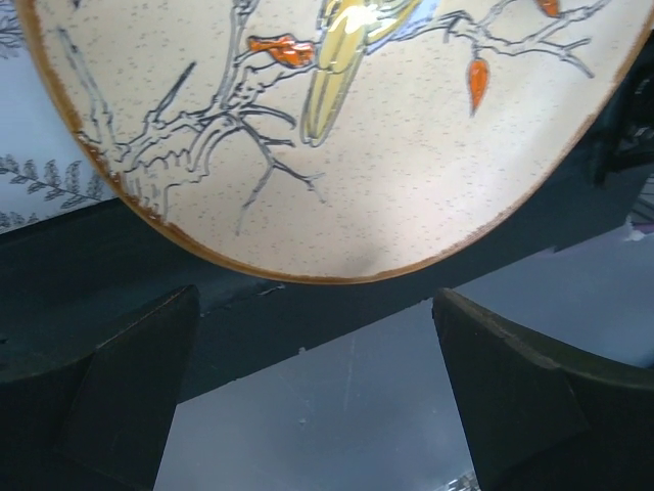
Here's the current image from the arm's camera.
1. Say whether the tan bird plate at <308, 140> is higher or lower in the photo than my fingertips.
higher
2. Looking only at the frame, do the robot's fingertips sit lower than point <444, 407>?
no
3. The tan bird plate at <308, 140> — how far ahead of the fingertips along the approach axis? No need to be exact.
0.04 meters
